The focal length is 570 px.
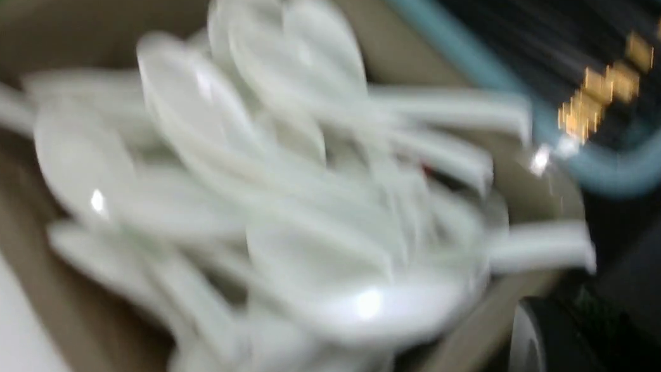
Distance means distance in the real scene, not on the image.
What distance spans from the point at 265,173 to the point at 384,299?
97mm

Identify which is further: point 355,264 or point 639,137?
point 639,137

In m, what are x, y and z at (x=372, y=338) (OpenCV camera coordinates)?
(0.020, 0.070, 0.263)

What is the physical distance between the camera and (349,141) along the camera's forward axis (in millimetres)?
338

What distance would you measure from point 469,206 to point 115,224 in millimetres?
190

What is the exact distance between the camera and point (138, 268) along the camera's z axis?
29.7 centimetres

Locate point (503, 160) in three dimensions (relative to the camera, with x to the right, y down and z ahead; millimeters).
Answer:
(96, -14, 316)

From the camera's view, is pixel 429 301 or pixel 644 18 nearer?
pixel 429 301

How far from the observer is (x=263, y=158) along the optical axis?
0.318 m

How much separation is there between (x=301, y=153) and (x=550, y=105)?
0.657 feet

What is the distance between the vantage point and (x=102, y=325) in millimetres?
289

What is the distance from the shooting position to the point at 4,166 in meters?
0.330

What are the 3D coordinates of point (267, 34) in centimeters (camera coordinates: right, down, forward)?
(-4.0, -9.6, 36.7)

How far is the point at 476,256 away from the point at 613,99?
0.200m

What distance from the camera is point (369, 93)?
13.60 inches

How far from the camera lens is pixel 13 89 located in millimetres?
365

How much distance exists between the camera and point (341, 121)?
337mm

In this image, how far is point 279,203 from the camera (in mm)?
304

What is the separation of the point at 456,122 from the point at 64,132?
22.1cm

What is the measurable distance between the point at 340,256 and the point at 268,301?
0.043 meters

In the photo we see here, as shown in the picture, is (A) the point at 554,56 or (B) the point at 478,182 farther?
(A) the point at 554,56
